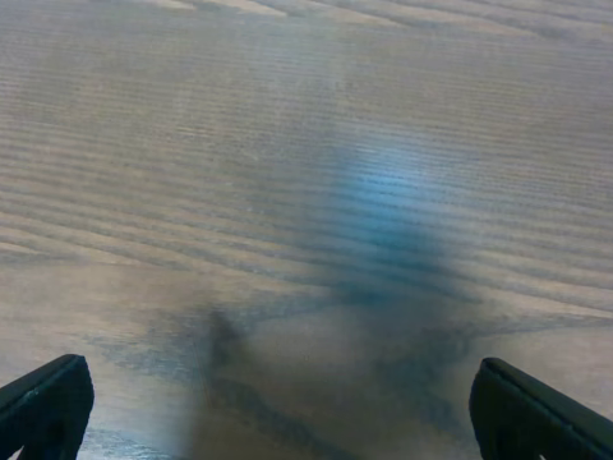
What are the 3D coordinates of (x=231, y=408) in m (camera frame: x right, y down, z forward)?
(-0.029, 0.069, 0.159)

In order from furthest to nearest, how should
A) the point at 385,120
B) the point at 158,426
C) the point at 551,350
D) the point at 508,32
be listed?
the point at 508,32
the point at 385,120
the point at 551,350
the point at 158,426

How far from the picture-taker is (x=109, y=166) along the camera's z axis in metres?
0.205

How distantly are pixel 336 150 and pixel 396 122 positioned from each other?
3.9 cm

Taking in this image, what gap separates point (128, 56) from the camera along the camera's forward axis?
0.788 ft

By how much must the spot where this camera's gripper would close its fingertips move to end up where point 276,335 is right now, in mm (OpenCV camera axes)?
(-5, 10, 79)

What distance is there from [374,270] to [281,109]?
103 mm

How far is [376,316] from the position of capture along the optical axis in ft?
0.590

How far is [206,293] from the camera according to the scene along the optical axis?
179 mm

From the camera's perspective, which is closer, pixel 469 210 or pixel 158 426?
pixel 158 426

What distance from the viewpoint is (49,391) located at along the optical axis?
0.076 meters

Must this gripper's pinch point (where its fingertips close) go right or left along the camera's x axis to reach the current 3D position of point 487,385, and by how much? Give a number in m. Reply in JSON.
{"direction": "right", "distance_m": 0.047}

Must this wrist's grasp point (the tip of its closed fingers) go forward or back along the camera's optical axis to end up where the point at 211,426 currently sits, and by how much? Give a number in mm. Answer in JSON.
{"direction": "forward", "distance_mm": 61}

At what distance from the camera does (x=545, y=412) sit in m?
0.073

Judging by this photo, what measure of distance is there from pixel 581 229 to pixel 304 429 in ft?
0.523

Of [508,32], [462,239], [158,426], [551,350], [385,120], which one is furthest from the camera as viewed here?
[508,32]

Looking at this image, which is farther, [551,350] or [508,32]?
[508,32]

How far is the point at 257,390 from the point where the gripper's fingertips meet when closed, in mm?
75

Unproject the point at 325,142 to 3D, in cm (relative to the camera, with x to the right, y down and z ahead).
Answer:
(0.9, -4.6, 22.0)

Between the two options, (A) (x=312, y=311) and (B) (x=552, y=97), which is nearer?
(A) (x=312, y=311)

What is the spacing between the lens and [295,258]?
7.46 inches

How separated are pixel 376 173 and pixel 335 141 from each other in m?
0.028

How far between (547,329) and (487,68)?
0.153 meters

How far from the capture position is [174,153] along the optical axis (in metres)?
0.211

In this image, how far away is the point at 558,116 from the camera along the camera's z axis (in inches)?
9.33

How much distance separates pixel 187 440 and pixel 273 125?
6.09 inches

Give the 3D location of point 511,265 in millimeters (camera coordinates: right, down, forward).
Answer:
(93, 16, 195)
